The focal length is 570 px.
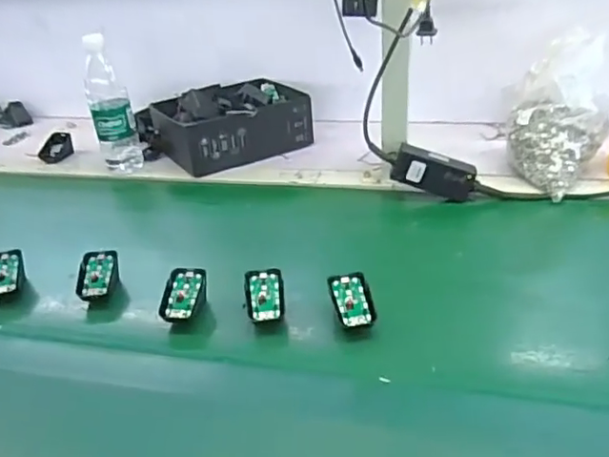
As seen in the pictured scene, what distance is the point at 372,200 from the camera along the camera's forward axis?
924mm

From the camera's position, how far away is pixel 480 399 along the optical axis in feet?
1.692

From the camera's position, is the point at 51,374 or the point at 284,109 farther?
the point at 284,109

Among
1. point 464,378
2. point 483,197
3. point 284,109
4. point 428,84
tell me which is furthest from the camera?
point 428,84

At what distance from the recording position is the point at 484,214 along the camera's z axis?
82.0 centimetres

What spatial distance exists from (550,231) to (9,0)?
51.32 inches

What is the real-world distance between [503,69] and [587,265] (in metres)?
0.498

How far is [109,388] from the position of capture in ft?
1.782

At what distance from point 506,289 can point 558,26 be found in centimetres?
59.7

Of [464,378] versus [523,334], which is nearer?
[464,378]

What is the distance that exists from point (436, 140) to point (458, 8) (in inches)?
10.38

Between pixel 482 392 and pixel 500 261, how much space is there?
24.1 centimetres

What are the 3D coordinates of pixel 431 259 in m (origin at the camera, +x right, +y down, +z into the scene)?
(0.159, 0.040, 0.716)

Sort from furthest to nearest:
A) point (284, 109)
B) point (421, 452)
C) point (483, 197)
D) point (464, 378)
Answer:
point (284, 109) → point (483, 197) → point (464, 378) → point (421, 452)

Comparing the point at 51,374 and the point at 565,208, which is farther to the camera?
the point at 565,208

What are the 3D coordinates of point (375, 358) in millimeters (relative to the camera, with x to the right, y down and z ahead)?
(72, 132, 576)

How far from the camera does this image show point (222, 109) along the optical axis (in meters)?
1.029

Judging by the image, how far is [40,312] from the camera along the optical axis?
27.41 inches

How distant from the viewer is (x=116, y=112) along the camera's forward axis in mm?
953

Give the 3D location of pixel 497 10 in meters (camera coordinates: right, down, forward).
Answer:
(0.352, -0.399, 1.063)

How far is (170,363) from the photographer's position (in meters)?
0.585

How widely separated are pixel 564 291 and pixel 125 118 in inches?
28.37

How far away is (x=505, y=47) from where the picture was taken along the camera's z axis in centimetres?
108.3
